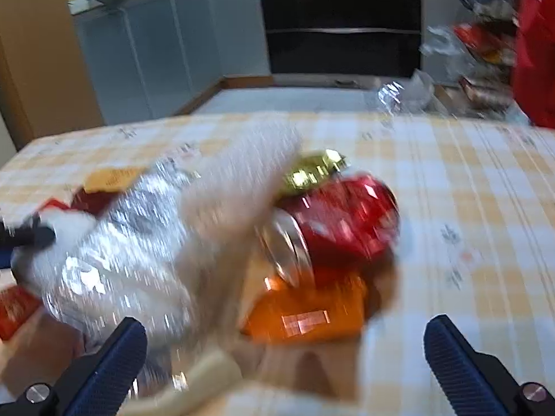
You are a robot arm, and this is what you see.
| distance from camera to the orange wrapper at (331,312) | 20.6 centimetres |
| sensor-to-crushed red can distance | 22.0 centimetres |
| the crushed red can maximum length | 10.1 centimetres |
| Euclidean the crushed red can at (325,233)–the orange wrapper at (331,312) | 5.0 centimetres |
